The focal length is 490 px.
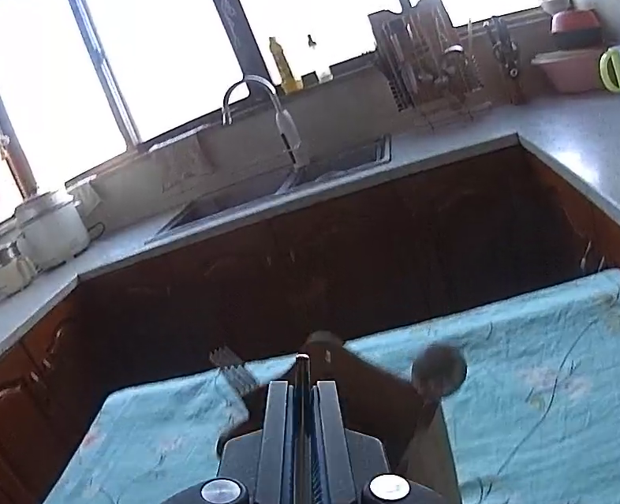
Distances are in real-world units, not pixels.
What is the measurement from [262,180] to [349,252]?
1.821 ft

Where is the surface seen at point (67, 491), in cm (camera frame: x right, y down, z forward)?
(-31.5, 31.1, 52.0)

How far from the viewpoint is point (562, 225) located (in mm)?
956

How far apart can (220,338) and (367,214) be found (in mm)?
617

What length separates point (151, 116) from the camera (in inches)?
80.40

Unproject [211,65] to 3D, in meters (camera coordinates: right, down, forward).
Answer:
(-0.412, -0.788, 1.919)

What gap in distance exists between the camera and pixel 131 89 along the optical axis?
2005mm

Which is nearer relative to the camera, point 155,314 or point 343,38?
point 155,314

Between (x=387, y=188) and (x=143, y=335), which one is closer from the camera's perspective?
(x=387, y=188)

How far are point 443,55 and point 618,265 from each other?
38.58 inches

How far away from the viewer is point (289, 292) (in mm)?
1410

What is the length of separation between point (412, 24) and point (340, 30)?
438mm

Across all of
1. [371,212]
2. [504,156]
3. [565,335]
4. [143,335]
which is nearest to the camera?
[565,335]

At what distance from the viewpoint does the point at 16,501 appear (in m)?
0.99

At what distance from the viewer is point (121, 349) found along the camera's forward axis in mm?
1586

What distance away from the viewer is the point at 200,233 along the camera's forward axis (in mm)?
1376

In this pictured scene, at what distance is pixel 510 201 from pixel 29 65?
87.50 inches

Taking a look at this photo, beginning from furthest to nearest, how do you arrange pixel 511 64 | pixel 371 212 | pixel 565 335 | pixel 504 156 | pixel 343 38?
1. pixel 343 38
2. pixel 511 64
3. pixel 371 212
4. pixel 504 156
5. pixel 565 335

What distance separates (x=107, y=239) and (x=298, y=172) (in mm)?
851

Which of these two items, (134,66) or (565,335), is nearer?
(565,335)

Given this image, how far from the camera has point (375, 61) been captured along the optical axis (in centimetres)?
151.5

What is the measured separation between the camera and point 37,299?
1405 mm

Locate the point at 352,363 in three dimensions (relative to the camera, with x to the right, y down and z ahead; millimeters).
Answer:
(28, 72, 309)
